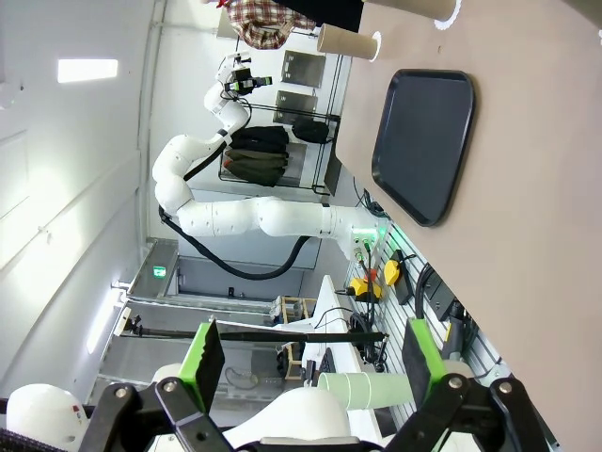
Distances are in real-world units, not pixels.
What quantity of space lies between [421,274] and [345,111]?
61.5cm

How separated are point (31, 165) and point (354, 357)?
2.221 meters

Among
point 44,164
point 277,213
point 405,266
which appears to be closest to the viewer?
point 405,266

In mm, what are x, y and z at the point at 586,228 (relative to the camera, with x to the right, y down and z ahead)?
(273, -5, 245)

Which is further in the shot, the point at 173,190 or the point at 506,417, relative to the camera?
the point at 173,190

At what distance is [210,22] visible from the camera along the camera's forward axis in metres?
3.490

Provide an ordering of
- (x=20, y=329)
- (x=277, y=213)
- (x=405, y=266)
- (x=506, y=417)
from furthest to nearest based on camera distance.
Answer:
1. (x=20, y=329)
2. (x=277, y=213)
3. (x=405, y=266)
4. (x=506, y=417)

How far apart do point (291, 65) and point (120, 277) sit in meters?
3.338

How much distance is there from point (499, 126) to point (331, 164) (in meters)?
4.065

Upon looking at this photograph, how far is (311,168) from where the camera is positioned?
14.837ft

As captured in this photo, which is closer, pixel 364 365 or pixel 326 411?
pixel 326 411

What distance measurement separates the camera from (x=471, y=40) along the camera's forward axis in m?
0.425

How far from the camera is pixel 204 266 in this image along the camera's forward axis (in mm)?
4901

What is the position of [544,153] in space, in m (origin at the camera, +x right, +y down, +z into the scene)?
(0.269, -0.089, 0.304)

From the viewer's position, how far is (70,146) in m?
2.167

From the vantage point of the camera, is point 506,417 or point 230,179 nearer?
point 506,417

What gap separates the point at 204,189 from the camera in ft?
13.978

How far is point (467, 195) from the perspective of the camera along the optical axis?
0.447 meters

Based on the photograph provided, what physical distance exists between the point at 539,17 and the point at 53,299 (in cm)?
297.7

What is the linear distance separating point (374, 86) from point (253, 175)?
11.011 ft

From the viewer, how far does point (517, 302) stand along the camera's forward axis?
1.084 ft

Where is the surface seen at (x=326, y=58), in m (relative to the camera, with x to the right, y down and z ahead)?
(0.305, -2.217, 3.922)

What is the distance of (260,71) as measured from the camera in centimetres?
386.3
